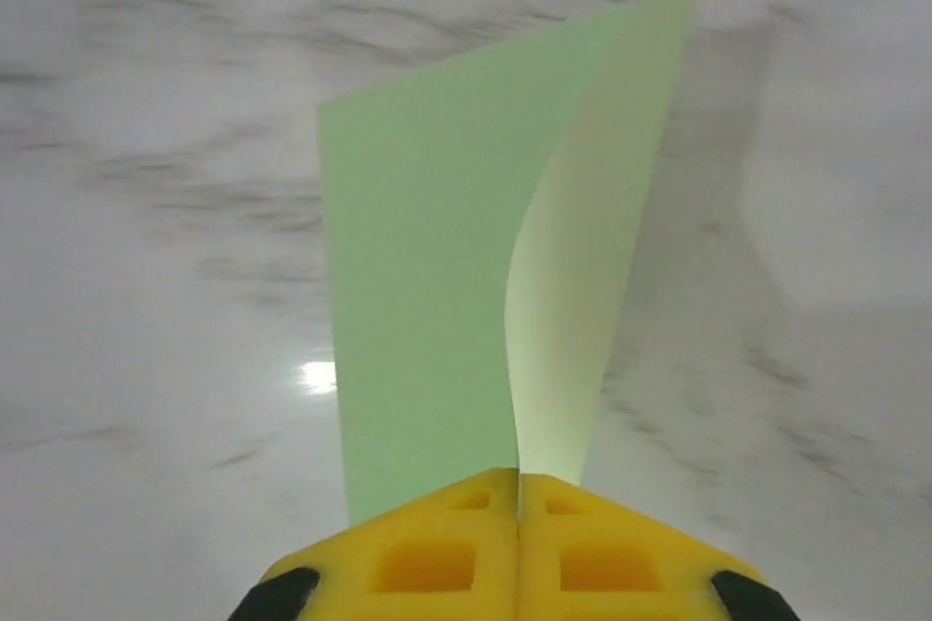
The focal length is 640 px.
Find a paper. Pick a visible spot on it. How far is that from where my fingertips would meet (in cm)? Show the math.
Where the fingertips would meet: at (518, 507), depth ≈ 9.3 cm
Paper: at (488, 176), depth ≈ 16.7 cm
Forward = object depth - fingertip depth = 16.7 - 9.3 = 7.4 cm
Right of the fingertips ≈ -0.7 cm
Down from the fingertips ≈ -5.9 cm
Straight-line distance = sqrt(forward^2 + right^2 + down^2) = sqrt(7.4^2 + (-0.7)^2 + (-5.9)^2) = 9.5 cm
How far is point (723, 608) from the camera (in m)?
0.057
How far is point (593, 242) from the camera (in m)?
0.160
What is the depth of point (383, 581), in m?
0.069
